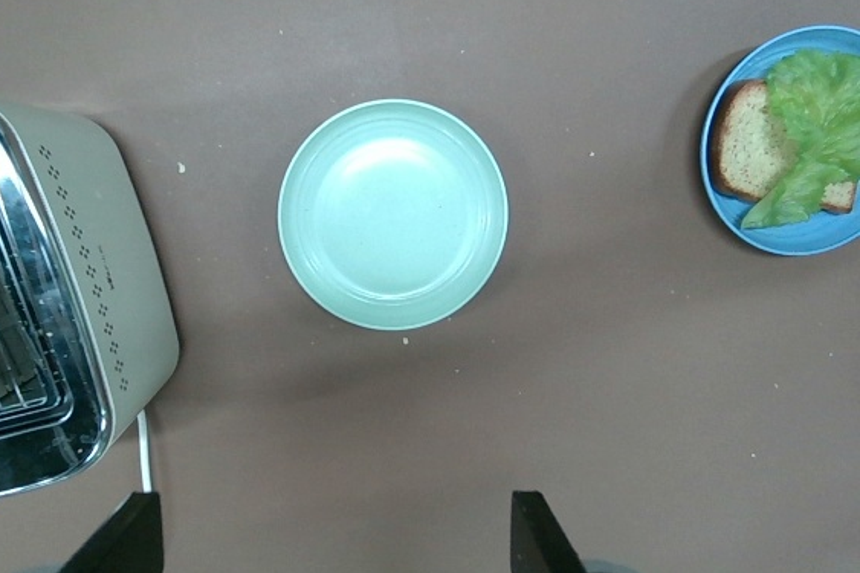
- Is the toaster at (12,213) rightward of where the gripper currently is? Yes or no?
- no
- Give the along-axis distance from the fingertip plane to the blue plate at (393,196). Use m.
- 0.372 m.
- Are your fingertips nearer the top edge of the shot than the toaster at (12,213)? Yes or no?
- No.
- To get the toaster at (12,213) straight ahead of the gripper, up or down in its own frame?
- Up.
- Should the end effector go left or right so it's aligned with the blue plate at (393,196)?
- Right.
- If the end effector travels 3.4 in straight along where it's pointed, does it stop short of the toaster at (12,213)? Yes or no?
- yes
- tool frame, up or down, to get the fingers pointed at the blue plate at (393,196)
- Up.
